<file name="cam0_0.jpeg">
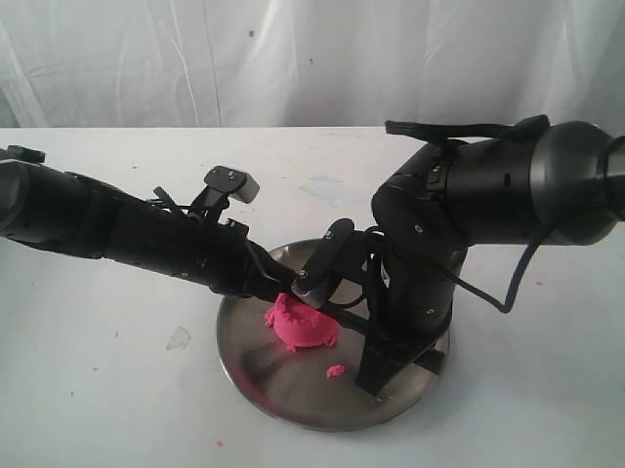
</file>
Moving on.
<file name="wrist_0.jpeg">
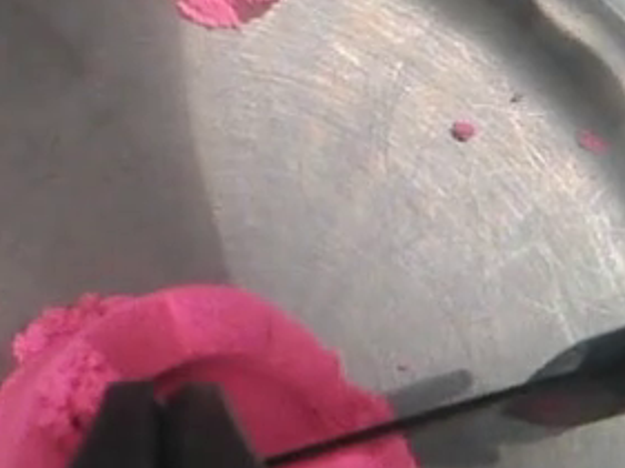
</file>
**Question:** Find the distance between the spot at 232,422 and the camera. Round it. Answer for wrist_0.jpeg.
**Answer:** 4 in

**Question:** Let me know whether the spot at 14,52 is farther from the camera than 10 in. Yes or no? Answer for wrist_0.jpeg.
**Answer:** no

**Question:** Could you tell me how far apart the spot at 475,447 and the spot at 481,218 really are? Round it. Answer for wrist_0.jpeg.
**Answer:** 2 in

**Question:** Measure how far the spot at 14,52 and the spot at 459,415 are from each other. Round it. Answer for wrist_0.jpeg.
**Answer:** 4 in

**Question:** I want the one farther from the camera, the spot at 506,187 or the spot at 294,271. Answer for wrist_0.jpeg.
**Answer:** the spot at 506,187

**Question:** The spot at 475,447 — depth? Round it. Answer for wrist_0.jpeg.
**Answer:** 8 in

